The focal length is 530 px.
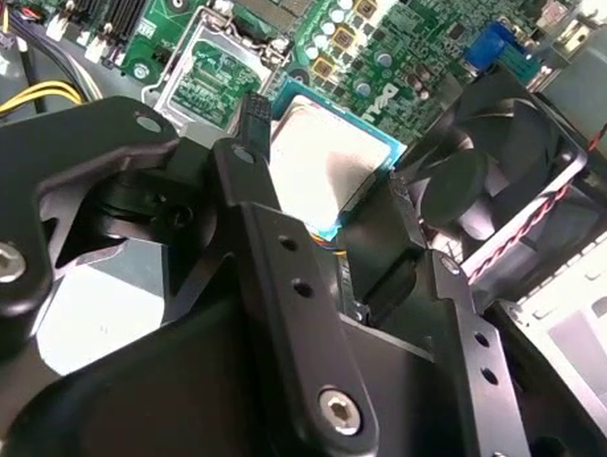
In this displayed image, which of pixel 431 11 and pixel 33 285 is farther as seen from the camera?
pixel 431 11

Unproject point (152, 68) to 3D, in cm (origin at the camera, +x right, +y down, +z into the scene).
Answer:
(-8.3, -8.8, 29.0)

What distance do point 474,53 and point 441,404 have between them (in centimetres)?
24.4

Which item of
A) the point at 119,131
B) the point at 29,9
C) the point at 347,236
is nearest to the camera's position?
the point at 119,131

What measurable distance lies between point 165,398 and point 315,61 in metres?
0.252

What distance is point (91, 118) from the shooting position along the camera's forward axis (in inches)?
3.93

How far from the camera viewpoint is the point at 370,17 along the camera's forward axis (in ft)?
0.915

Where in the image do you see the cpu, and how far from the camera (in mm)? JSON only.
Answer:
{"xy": [323, 164], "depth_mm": 153}

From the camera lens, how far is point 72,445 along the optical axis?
0.173 ft

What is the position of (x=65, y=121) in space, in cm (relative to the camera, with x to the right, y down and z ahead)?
(-4.4, -2.0, 9.5)

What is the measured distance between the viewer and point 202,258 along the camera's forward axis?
10.3 cm

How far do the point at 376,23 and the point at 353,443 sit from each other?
25.6 cm

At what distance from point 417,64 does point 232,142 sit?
20.5 centimetres

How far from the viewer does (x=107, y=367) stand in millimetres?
63

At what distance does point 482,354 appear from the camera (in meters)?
0.097

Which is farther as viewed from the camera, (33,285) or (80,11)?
(80,11)

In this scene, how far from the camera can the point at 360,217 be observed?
0.160 meters

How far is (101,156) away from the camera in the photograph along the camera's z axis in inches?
3.63
